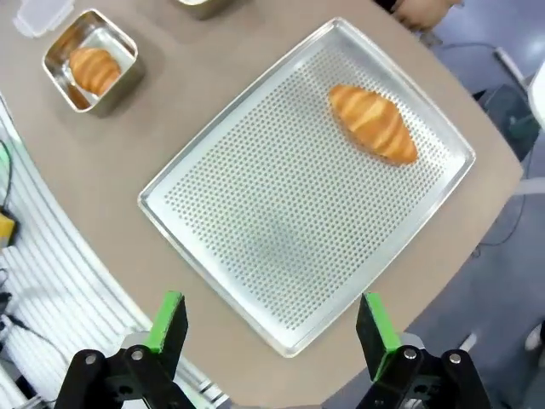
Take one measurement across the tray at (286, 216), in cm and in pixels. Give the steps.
Physical size ≈ 30.9 cm
Edge pixels: (231, 103), (390, 262)
Size in pixels = √((390 - 231)² + (262 - 103)²) = 225 px
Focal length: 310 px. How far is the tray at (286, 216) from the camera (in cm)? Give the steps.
Depth = focal length × physical size / size in pixels = 310 × 30.9 / 225 = 42.6 cm
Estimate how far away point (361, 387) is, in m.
1.29
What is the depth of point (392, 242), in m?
0.40
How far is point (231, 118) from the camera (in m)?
0.41
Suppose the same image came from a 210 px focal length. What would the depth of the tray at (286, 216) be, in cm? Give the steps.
Depth = focal length × physical size / size in pixels = 210 × 30.9 / 225 = 28.8 cm
